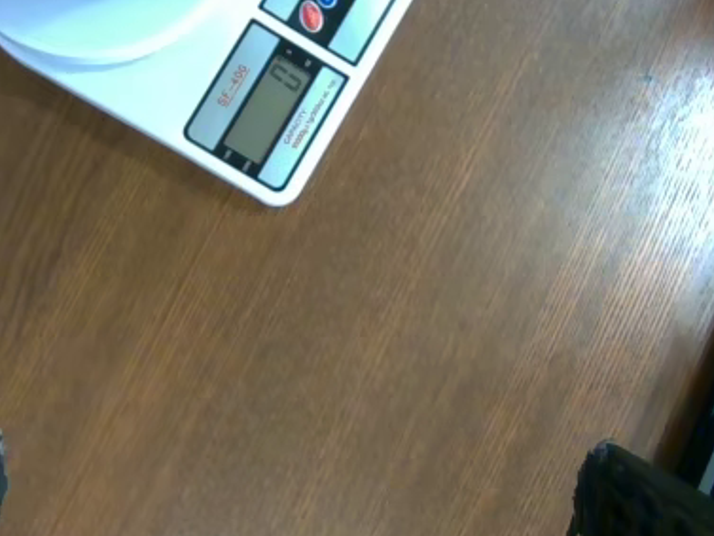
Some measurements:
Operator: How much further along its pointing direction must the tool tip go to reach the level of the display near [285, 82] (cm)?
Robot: About 23.5 centimeters.
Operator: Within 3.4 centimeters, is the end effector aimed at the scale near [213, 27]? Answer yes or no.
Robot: No.
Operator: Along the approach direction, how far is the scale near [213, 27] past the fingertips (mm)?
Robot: About 244 millimeters.
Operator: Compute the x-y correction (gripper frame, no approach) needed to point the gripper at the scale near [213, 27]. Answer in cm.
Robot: Left by 4.2 centimeters / up by 4.0 centimeters.
